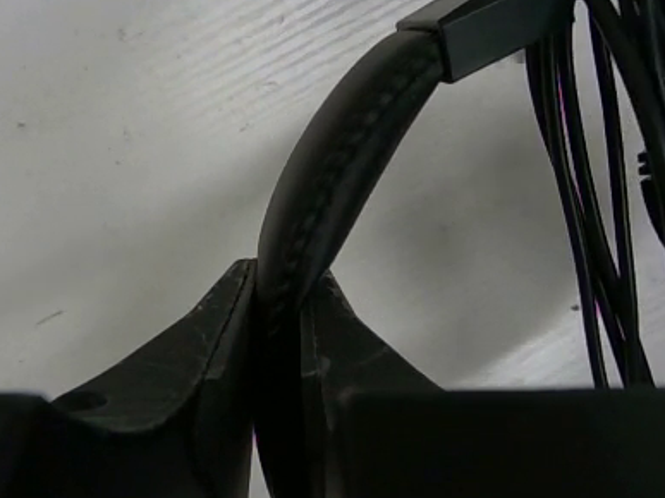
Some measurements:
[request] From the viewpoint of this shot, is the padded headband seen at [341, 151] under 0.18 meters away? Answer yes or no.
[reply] yes
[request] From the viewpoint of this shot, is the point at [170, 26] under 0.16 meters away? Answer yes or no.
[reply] no
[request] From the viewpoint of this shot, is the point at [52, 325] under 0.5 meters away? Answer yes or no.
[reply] yes
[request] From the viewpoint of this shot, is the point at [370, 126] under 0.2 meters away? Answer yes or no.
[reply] yes
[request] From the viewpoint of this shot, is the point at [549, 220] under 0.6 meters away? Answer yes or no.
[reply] yes
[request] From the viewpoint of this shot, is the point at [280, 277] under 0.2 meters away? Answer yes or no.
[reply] yes
